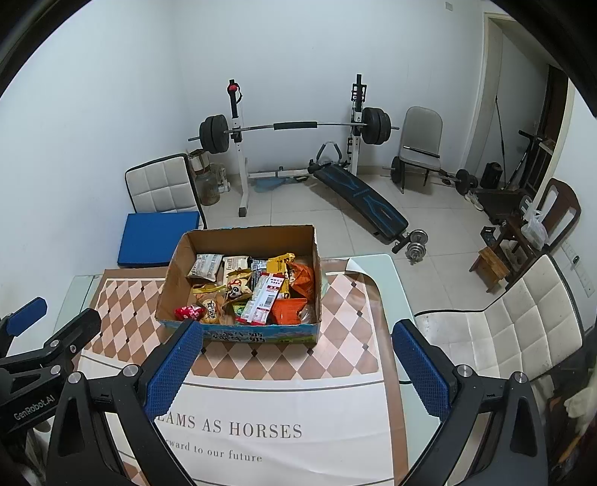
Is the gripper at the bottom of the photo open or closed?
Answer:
Open
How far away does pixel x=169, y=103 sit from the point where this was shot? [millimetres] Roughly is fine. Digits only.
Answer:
1325
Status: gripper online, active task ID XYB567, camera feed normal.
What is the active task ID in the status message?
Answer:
XYB567
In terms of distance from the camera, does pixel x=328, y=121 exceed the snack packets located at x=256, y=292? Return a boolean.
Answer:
true
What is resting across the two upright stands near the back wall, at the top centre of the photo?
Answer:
It is a barbell with dark weight plates on both ends.
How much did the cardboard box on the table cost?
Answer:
The photo can't show what the cardboard box cost, so I can't tell.
